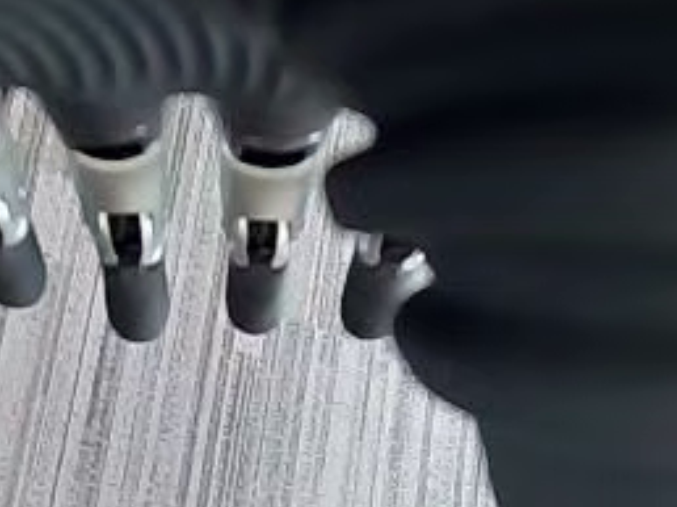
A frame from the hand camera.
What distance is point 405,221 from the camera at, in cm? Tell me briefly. The distance between the lens and point 405,221 is 6.5 centimetres.
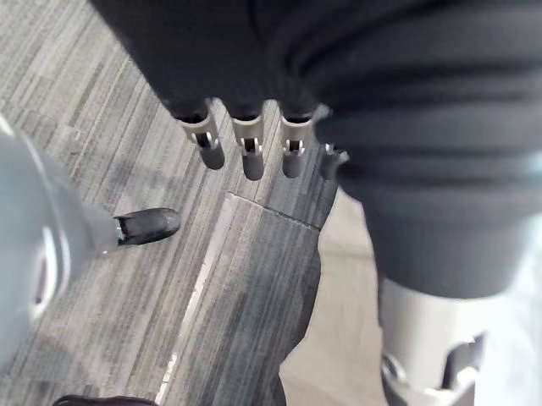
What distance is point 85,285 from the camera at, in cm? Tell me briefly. The distance between the lens and point 85,285 is 48.2 centimetres.
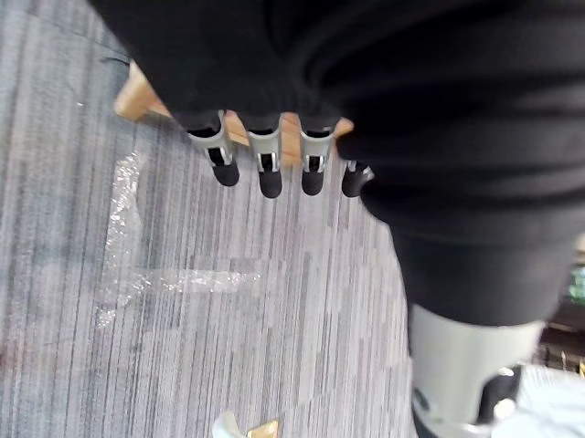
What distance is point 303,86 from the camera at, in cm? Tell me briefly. The distance between the lens and point 303,86 is 7.2 centimetres.
